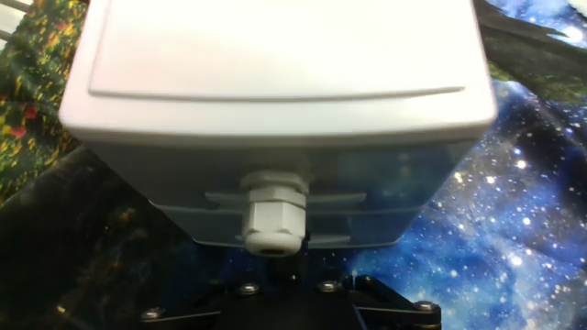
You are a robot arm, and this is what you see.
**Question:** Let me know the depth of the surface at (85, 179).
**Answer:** About 35 centimeters.

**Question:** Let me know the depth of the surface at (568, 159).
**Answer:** About 35 centimeters.

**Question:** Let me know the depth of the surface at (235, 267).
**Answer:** About 33 centimeters.

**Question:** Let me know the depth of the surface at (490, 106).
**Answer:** About 16 centimeters.

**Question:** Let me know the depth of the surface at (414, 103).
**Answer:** About 16 centimeters.

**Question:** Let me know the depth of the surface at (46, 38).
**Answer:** About 43 centimeters.

